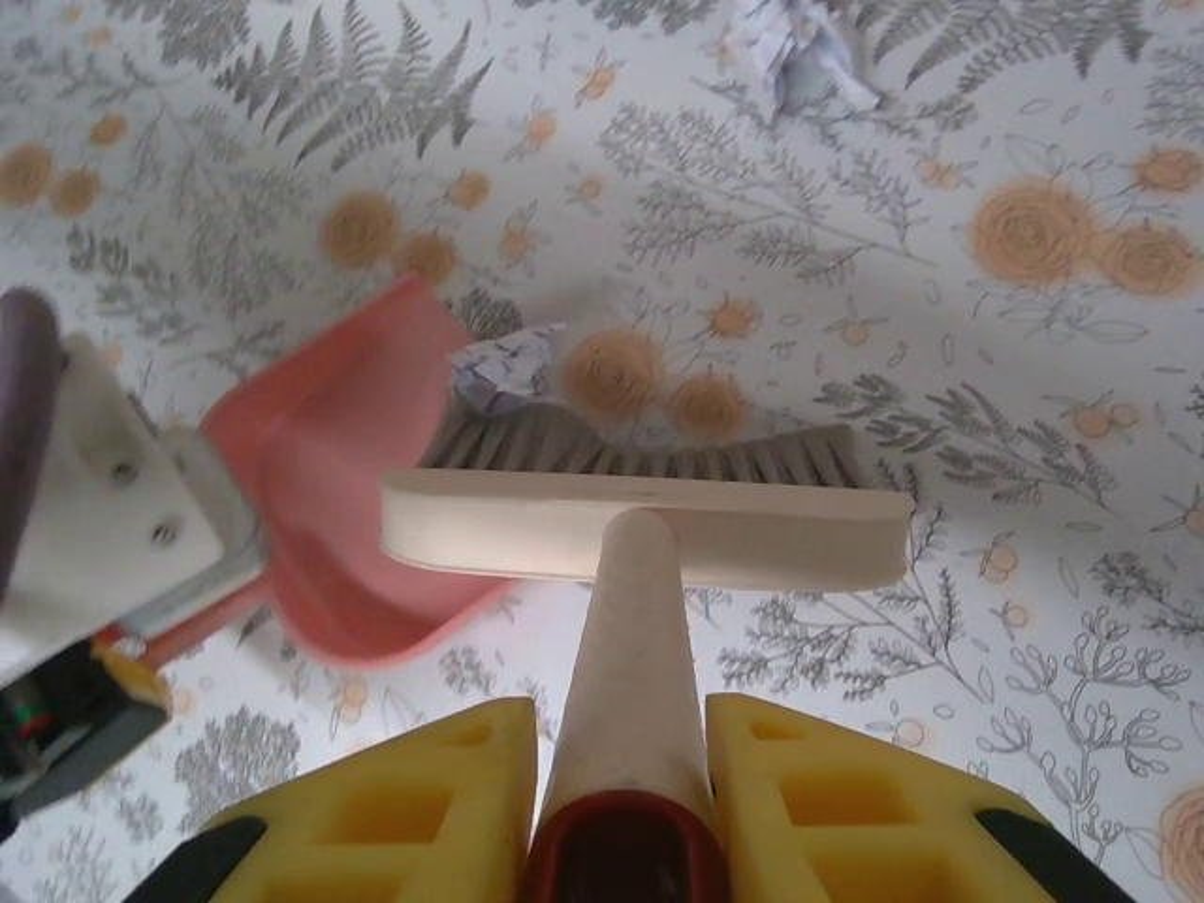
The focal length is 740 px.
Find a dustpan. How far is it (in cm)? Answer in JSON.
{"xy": [358, 490], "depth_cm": 31.1}
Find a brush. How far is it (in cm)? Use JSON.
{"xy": [649, 518], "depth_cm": 19.5}
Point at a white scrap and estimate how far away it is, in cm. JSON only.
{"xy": [800, 47], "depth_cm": 29.2}
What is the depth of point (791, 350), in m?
0.293
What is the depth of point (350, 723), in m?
0.293
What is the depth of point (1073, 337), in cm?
27.3
